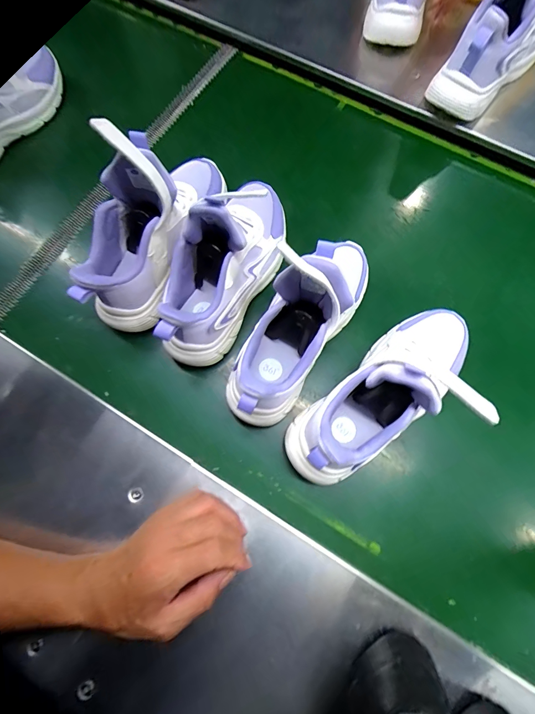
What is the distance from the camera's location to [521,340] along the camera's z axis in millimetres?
459

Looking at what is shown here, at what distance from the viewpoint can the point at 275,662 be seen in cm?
30.3

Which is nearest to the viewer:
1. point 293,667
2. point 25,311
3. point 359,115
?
point 293,667

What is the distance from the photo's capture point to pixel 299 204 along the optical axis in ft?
1.58

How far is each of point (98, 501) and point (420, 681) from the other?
1.033ft

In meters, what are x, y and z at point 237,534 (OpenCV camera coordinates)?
(-0.027, 0.159, 0.295)

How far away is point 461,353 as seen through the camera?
360 millimetres

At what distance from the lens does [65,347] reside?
16.12 inches

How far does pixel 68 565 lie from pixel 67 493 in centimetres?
7.1

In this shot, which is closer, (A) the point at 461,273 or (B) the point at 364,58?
(A) the point at 461,273

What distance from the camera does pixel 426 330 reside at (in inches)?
14.35

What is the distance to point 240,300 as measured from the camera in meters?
0.37

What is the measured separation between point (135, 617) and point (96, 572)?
0.06 m

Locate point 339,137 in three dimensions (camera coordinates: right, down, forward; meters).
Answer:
(0.113, -0.342, 0.511)

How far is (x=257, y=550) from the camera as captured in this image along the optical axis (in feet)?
1.08

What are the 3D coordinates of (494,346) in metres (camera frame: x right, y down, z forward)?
(0.322, -0.015, 0.465)

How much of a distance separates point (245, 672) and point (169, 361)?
12.94 inches

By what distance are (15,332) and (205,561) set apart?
371 millimetres

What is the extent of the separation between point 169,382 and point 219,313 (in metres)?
0.14

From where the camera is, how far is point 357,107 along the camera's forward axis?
1.667 feet

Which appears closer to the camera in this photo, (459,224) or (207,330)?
(207,330)

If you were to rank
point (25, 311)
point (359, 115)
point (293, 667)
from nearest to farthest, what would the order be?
point (293, 667) < point (25, 311) < point (359, 115)
